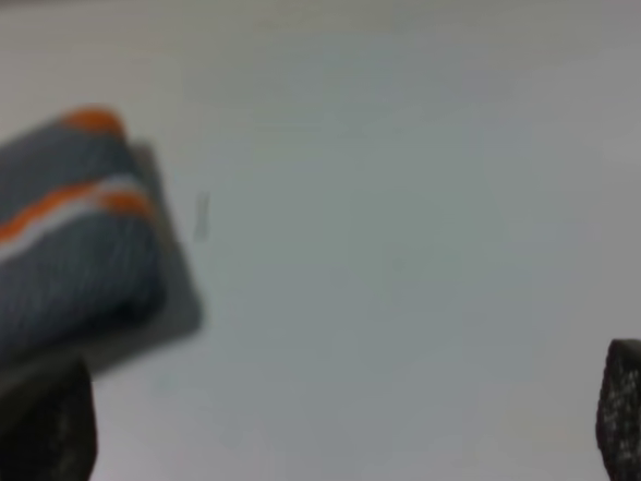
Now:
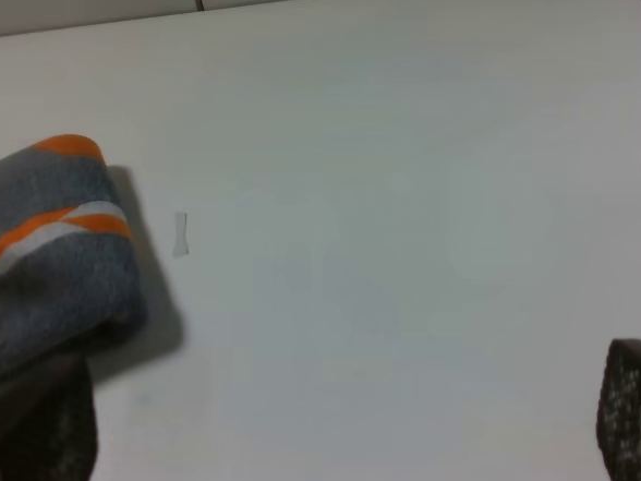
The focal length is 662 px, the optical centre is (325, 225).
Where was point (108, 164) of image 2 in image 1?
[131, 139]
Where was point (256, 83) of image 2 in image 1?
[284, 61]
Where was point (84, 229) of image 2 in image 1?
[105, 207]
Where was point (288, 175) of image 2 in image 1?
[313, 158]
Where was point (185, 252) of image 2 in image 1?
[205, 235]
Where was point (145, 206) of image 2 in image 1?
[167, 184]
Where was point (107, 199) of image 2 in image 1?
[128, 176]
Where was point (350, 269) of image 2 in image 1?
[373, 259]
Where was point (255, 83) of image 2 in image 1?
[283, 61]
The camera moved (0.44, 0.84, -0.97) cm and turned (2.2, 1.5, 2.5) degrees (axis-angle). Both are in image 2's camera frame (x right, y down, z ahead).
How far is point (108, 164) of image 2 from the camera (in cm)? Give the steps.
In image 1: (131, 139)
Lens distortion: small
Without the rotation = (131, 139) rotated by (-2.2, -1.5, -2.5) degrees = (110, 173)
Shift in y = 173 - 164 = 9 px, too small to triangulate
Depth by eye ≈ 53.1 cm
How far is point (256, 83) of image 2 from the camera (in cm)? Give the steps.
In image 1: (284, 61)
Lens distortion: small
Without the rotation = (284, 61) rotated by (-2.2, -1.5, -2.5) degrees = (260, 90)
Shift in y = 90 - 83 = 7 px, too small to triangulate
Depth by eye ≈ 58.6 cm
